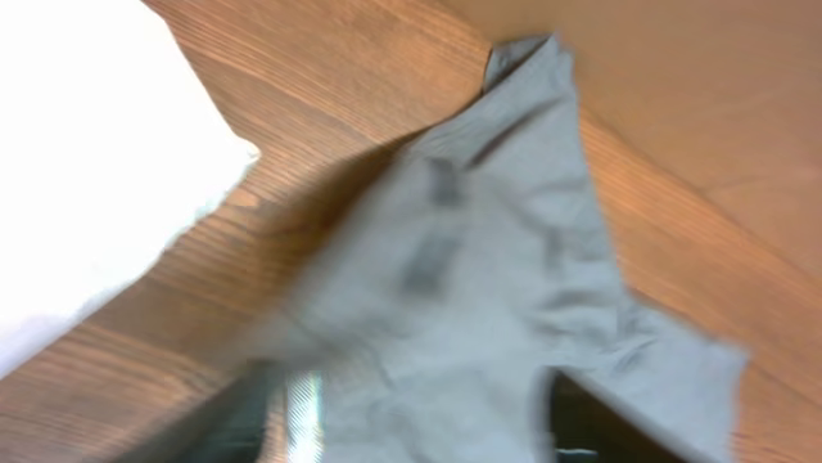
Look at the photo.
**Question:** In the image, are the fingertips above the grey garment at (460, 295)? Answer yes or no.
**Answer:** No.

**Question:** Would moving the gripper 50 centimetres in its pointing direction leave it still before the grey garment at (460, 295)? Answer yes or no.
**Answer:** No

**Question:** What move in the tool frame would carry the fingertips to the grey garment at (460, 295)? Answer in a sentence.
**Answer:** The hand-frame displacement from the fingertips to the grey garment at (460, 295) is 4.3 centimetres to the right, 14.4 centimetres down and 24.3 centimetres forward.

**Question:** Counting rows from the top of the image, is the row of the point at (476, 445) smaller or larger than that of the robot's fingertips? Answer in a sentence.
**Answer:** The row number is larger for the point at (476, 445).

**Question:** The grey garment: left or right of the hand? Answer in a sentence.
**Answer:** To reach the grey garment, the hand has to go right.

